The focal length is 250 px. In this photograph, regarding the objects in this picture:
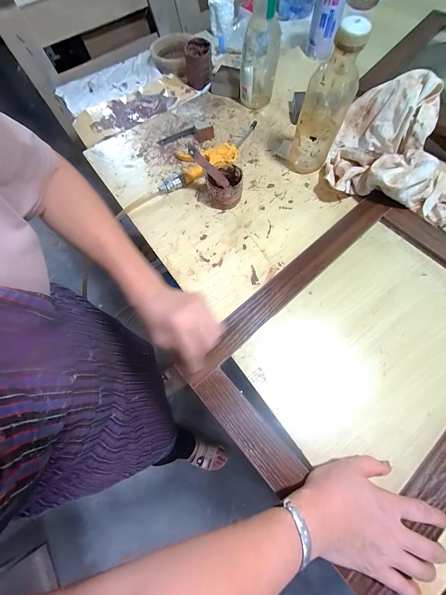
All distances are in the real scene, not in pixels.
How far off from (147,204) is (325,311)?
381 millimetres

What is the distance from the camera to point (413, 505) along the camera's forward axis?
0.879ft

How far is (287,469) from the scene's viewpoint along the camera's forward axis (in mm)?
304

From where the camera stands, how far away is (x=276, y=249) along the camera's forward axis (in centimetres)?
43.9

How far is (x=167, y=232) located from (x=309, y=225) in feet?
0.84

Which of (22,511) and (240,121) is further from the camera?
(240,121)

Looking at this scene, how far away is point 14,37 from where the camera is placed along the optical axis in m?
0.74

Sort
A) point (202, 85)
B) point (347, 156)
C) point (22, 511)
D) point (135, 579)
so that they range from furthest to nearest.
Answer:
point (202, 85) → point (347, 156) → point (22, 511) → point (135, 579)

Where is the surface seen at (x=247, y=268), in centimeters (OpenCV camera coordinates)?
(4.2, -4.9, 42.8)

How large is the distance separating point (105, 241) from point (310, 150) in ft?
1.25

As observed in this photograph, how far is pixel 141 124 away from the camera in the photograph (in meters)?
0.58

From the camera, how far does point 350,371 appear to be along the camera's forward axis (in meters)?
0.36

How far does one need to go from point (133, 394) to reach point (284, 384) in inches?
14.34

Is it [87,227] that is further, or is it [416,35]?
[416,35]

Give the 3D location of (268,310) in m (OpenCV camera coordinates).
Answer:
(0.069, 0.020, 0.380)

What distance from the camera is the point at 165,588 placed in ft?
0.55

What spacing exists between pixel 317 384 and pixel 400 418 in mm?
112

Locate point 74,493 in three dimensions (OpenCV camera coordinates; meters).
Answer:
(-0.249, 0.328, 0.422)

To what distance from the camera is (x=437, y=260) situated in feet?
1.36

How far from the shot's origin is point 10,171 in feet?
0.82

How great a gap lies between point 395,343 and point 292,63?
715mm

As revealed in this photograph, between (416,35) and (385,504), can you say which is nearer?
(385,504)

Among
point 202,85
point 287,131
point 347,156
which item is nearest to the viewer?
point 347,156
